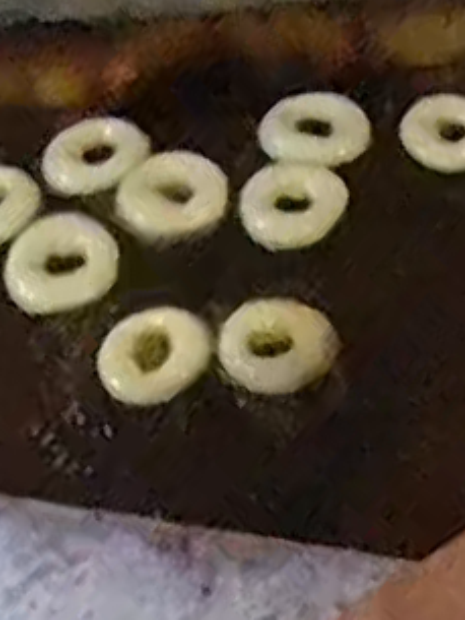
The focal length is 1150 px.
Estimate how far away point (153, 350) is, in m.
0.709
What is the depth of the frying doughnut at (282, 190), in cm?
80.4
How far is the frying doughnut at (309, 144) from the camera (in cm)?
84.0
